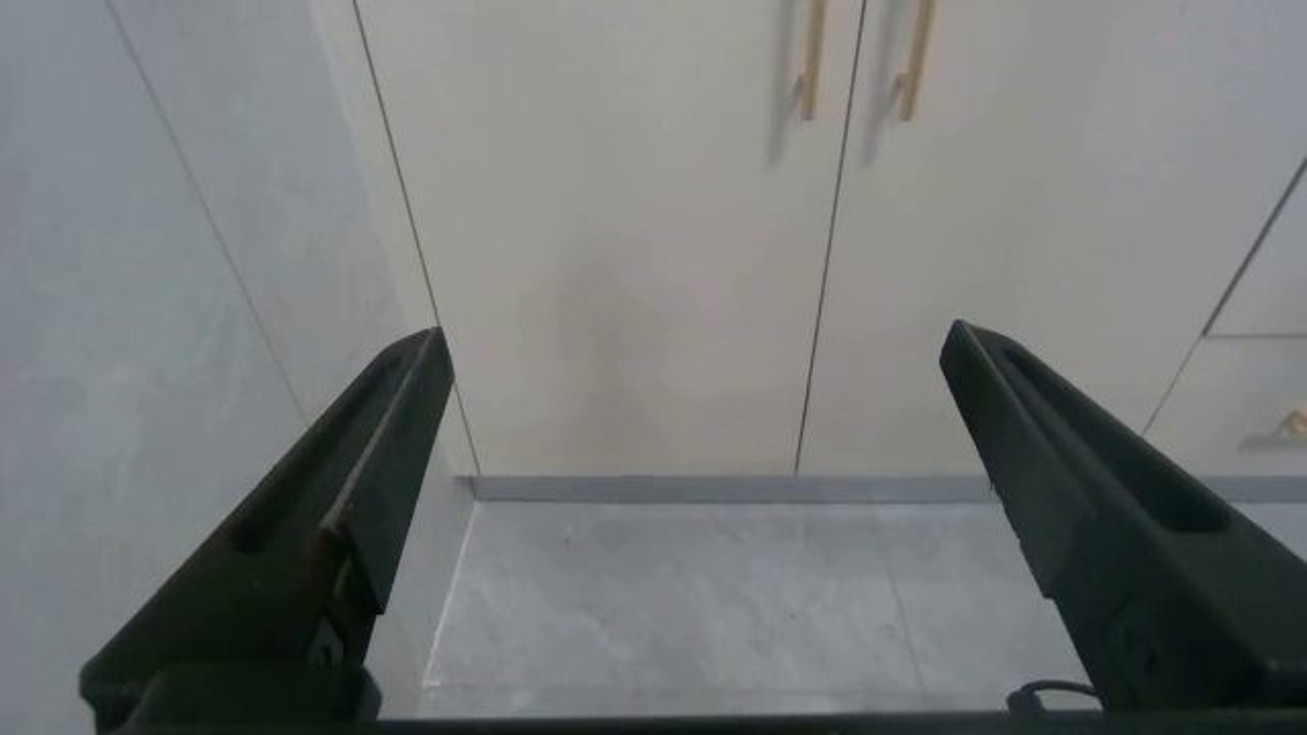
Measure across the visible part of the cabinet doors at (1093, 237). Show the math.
Actual size: about 39.5 cm
Edges: (834, 237), (1254, 237)
Size in the image = 1254 - 834 = 420 px
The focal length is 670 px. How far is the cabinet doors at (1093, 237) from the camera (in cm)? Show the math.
Distance = focal length * actual size / size in the image = 670 * 39.5 / 420 = 63.0 cm
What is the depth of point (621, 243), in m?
0.620
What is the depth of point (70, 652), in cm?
32.6
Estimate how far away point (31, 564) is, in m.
0.309
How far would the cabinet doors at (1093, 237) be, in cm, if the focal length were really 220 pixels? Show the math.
Distance = focal length * actual size / size in the image = 220 * 39.5 / 420 = 20.7 cm
